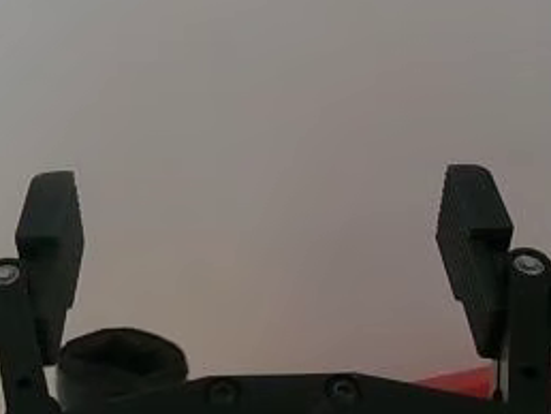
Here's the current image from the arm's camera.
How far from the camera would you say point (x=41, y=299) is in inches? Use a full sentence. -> From the viewpoint of this photo, point (x=41, y=299) is 5.9 inches away.
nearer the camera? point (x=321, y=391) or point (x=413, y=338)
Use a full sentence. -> Of point (x=321, y=391) and point (x=413, y=338), the shallower in depth is point (x=321, y=391).
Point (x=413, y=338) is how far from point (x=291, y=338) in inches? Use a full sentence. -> The estimated distance from point (x=413, y=338) to point (x=291, y=338) is 3.1 inches.
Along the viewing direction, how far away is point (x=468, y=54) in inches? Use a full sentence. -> Point (x=468, y=54) has a depth from the camera of 18.9 inches.
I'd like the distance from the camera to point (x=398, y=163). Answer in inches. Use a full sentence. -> The camera is separated from point (x=398, y=163) by 19.3 inches.
